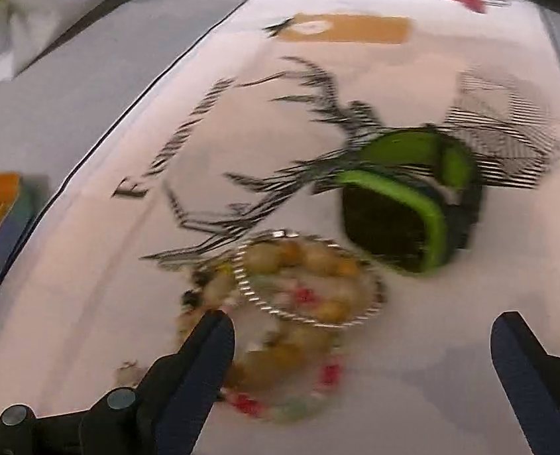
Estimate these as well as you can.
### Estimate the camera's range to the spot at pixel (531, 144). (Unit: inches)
7.4 inches

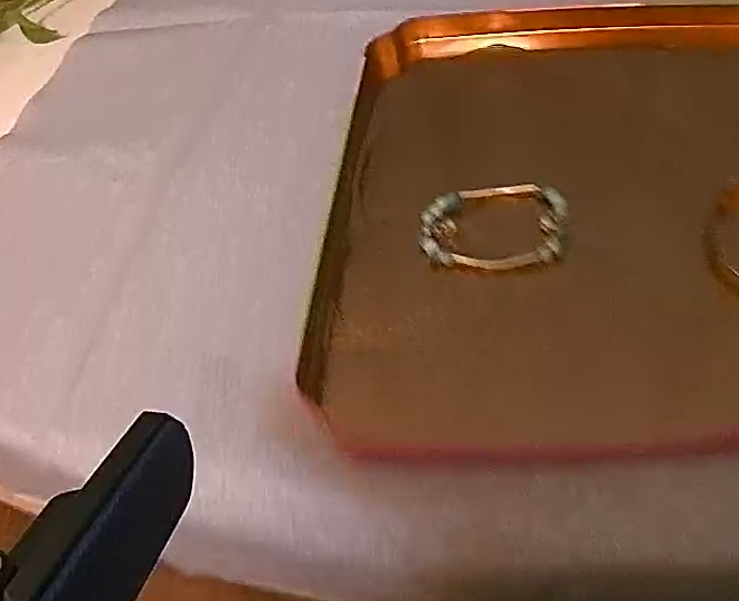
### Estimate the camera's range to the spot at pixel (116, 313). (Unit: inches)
12.2 inches

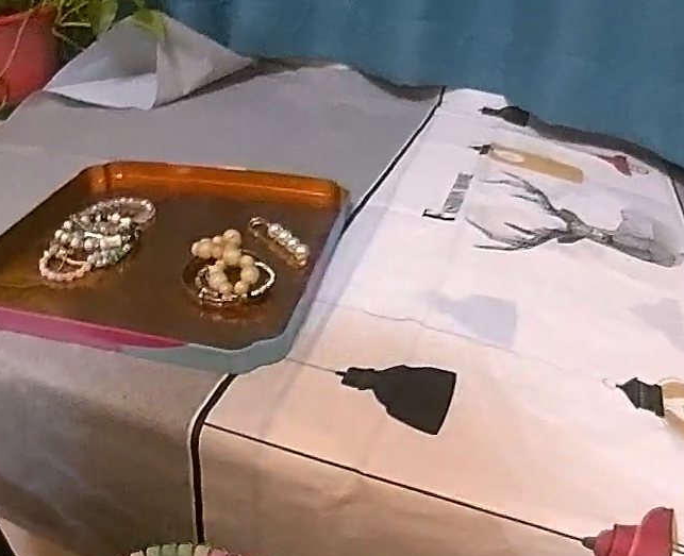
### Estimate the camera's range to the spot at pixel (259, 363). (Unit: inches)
14.9 inches

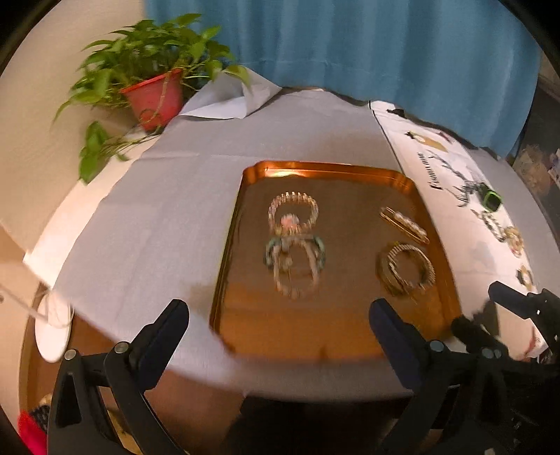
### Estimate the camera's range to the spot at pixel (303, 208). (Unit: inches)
10.3 inches

